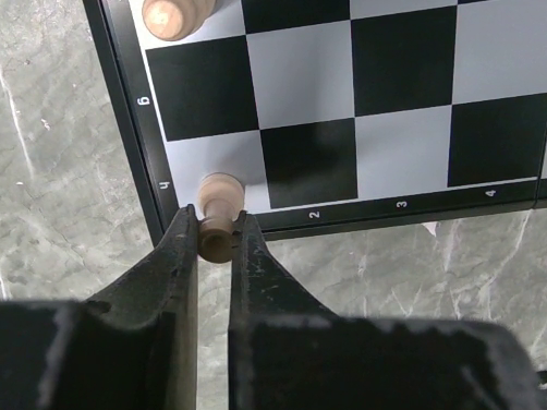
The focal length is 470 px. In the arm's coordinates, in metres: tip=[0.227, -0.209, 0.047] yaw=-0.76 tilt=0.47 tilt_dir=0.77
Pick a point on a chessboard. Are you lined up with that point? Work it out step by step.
Chessboard: at (438, 65)
Where the gripper would land: (225, 191)
Gap right in the image: about 0.067 m
Gap up in the image: about 0.046 m
Image right, in the arm's axes = (cos(yaw), sin(yaw)) = (cos(-0.76), sin(-0.76)) = (0.725, -0.689)
Image up, in the arm's axes = (-sin(yaw), cos(yaw)) = (0.689, 0.725)
Move = gap right * image right + gap up * image up = 0.067 * (0.725, -0.689) + 0.046 * (0.689, 0.725) = (0.080, -0.013) m
Target = tip + move = (0.227, -0.209) + (0.080, -0.013) = (0.307, -0.222) m
Length of the move = sqrt(0.080^2 + (-0.013)^2) = 0.081 m
Lined up (within 0.02 m)? 0.081 >= 0.02, so no
